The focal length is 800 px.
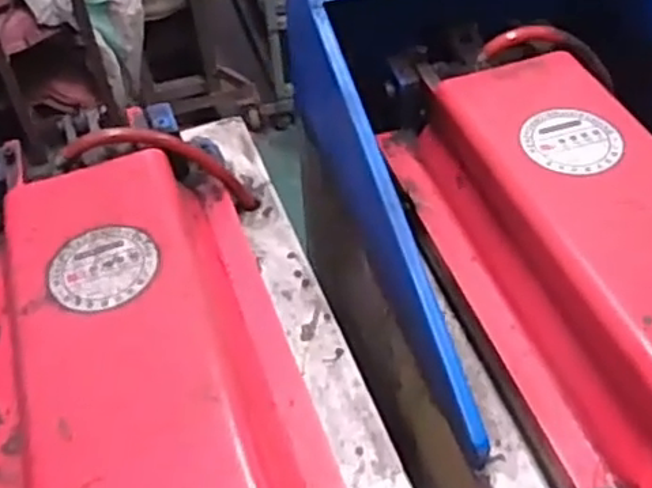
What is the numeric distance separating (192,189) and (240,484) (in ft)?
1.262

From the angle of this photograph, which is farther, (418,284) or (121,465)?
(418,284)

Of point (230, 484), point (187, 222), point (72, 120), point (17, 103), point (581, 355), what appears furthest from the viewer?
point (17, 103)

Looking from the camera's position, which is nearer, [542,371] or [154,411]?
[154,411]

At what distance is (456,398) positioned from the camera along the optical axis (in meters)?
0.702

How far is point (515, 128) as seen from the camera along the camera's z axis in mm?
793

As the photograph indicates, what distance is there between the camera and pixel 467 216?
2.717ft

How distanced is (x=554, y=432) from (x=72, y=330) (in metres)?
0.411

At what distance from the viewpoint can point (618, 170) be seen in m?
0.755

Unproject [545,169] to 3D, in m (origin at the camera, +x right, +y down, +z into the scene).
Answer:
(0.208, -0.072, 0.762)

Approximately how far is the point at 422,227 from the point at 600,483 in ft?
0.982

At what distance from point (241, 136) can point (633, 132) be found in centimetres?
46.8

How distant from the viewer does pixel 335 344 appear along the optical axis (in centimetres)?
80.0

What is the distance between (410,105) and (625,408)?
0.411 m

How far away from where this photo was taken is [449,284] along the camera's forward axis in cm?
81.2

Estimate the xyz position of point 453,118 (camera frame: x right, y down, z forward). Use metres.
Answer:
(0.132, -0.130, 0.821)

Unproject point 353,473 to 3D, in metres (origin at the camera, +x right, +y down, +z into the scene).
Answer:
(0.023, 0.199, 0.721)

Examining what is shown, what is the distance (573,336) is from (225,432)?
30.8cm

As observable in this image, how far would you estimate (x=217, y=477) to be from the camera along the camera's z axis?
0.581 metres

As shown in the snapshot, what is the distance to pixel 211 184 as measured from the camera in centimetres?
89.8

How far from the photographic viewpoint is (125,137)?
0.849 m

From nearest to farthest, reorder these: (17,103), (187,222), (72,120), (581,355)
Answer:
(581,355) < (187,222) < (72,120) < (17,103)
